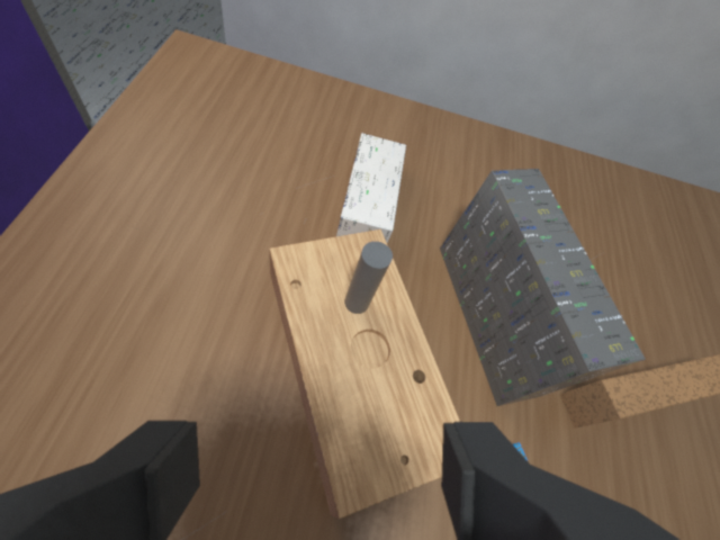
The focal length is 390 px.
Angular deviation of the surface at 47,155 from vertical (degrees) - 0°
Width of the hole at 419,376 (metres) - 0.010 m
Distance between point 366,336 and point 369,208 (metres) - 0.124 m
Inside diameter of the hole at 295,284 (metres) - 0.008 m
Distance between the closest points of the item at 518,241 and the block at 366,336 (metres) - 0.055 m
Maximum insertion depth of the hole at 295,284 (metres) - 0.006 m
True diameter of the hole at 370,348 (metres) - 0.029 m
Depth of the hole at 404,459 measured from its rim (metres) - 0.007 m
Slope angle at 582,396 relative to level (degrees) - 90°
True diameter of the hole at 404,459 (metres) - 0.006 m
